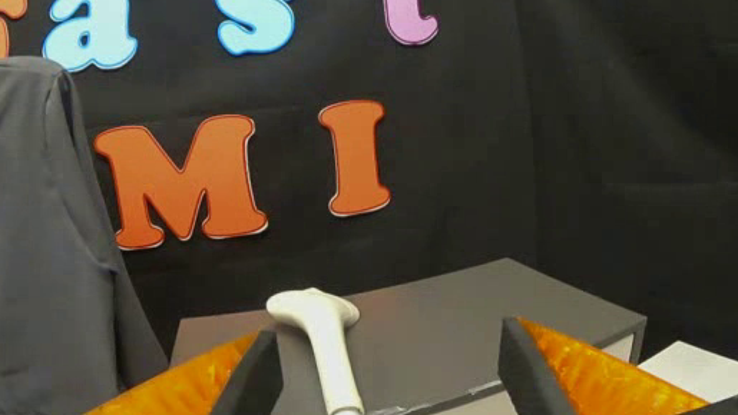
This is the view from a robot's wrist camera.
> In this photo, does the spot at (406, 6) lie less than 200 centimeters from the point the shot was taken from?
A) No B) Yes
B
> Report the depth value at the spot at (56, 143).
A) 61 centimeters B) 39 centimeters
B
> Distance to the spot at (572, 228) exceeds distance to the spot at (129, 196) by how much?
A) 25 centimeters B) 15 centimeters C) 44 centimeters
A
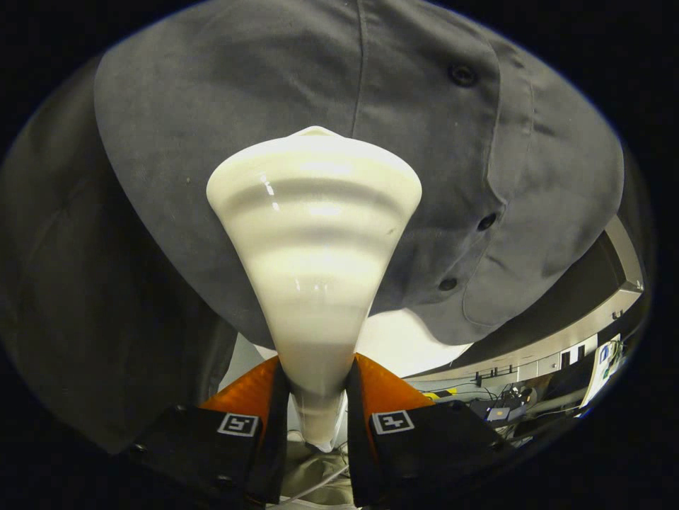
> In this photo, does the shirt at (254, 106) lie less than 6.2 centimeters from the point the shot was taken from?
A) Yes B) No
B
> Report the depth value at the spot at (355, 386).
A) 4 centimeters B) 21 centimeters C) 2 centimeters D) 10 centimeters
D
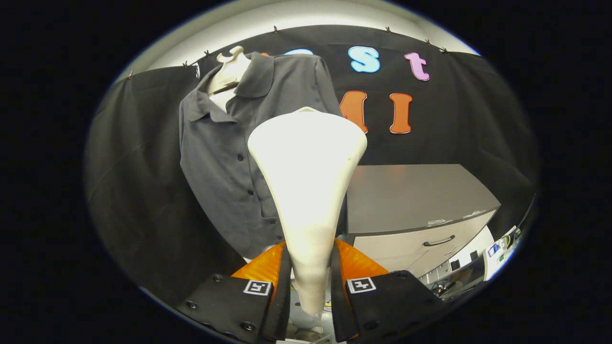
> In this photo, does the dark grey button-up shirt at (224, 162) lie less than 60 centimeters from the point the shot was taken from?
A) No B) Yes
B
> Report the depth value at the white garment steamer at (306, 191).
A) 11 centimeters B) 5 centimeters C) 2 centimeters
A
